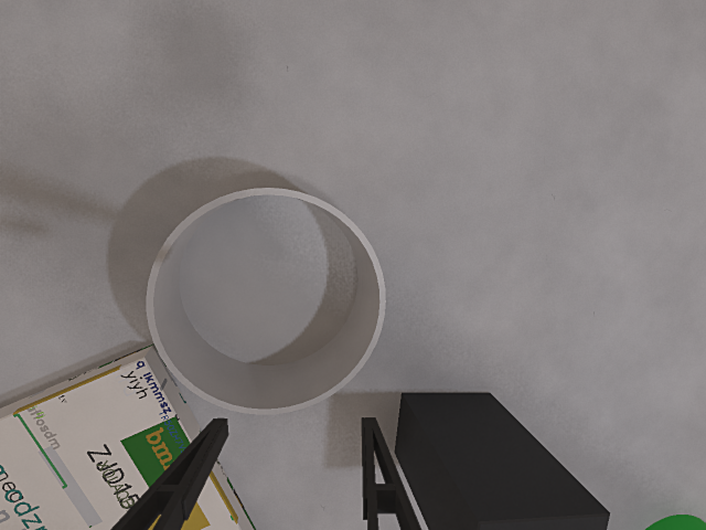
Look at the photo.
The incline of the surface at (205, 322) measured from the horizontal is 0°.
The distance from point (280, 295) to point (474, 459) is 13.8 cm.
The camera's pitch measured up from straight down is 16°.
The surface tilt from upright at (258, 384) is 3°.
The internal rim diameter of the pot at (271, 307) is 10.8 cm.
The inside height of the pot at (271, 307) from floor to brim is 4.8 cm.
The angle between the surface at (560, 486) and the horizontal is 90°.
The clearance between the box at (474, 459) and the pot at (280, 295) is 5.6 cm.
